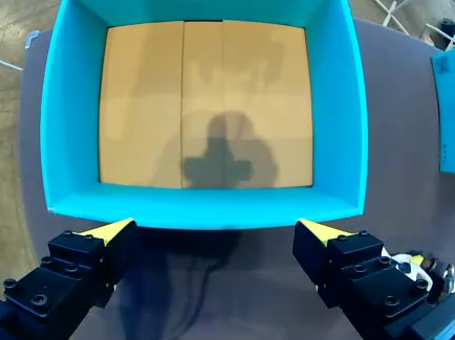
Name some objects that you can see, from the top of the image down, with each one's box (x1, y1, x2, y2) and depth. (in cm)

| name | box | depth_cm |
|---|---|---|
| brown cardboard sheet | [223, 21, 312, 188] | 33.9 |
| brown cardboard sheet | [99, 22, 183, 188] | 33.8 |
| brown cardboard sheet | [181, 22, 226, 188] | 33.8 |

